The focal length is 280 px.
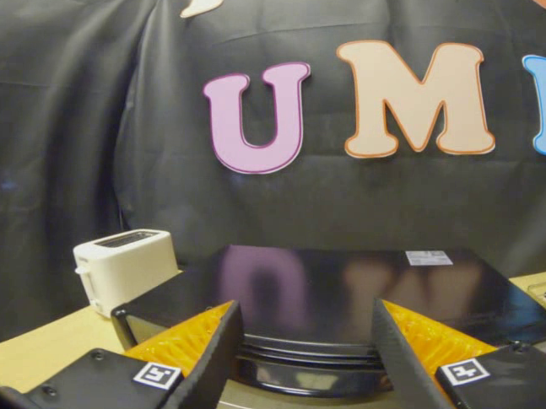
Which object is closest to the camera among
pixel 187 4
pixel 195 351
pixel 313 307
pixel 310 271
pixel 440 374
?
pixel 440 374

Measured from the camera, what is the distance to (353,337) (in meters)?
0.15

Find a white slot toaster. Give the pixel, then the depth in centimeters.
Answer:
(125, 269), 44.2 centimeters

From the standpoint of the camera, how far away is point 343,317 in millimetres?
177

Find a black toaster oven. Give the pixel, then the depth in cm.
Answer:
[340,286], 23.1 cm

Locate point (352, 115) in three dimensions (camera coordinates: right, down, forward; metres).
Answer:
(0.169, -0.223, 0.558)

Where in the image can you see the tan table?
(27,362)

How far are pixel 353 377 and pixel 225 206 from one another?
2.062 ft

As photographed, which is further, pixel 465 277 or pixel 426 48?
pixel 426 48

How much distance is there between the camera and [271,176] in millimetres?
658

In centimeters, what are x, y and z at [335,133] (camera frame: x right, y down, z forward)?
(13.5, -18.0, 58.0)

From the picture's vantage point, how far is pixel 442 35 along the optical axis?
44.7cm

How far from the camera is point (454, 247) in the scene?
0.53 meters

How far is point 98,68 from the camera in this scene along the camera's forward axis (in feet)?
2.23

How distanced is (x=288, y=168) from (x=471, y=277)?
0.49 metres

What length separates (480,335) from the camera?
0.12 metres

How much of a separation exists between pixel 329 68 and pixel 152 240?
1.906ft

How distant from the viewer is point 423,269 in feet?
0.79

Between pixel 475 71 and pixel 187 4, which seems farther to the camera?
pixel 187 4

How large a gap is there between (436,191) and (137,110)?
88.0cm
